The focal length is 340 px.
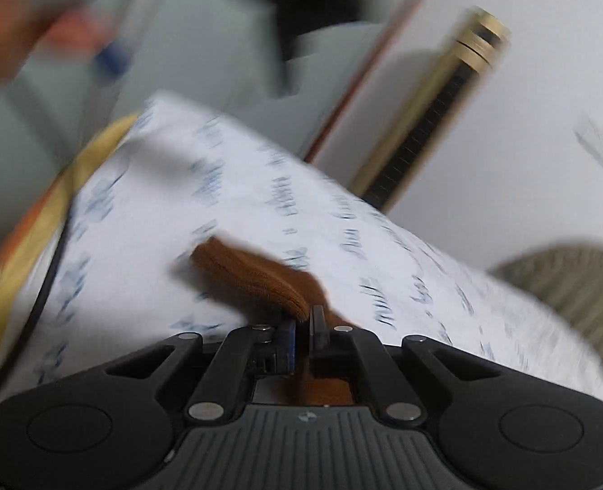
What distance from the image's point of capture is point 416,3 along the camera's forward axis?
81.3cm

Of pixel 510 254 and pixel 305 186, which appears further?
pixel 510 254

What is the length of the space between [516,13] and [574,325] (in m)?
1.01

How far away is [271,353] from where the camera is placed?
9.5 cm

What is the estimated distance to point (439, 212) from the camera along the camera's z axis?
990mm

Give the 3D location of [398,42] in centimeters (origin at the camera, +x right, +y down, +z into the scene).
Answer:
(30.5, -64.1, 89.1)

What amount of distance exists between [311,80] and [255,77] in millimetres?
210

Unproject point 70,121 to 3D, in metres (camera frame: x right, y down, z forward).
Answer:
(-0.343, -0.179, 0.384)

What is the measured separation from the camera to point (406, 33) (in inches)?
34.29

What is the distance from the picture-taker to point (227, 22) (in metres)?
0.46

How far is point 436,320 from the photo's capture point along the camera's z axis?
281mm

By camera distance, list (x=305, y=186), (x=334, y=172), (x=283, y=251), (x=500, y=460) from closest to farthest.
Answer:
(x=500, y=460), (x=283, y=251), (x=305, y=186), (x=334, y=172)

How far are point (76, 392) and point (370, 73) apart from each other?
110.4 centimetres

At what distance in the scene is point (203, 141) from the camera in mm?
253

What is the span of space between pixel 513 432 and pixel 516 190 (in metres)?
1.03

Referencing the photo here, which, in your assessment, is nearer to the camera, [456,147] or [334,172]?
[456,147]

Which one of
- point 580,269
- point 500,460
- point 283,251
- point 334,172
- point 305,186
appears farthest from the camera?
point 334,172

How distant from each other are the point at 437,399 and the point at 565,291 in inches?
42.22

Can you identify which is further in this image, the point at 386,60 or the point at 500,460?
the point at 386,60

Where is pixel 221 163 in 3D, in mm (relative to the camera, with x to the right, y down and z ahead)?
(-62, -63, 249)

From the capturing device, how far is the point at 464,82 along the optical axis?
2.173 ft

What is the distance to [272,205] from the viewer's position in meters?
0.26

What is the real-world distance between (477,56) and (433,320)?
698mm
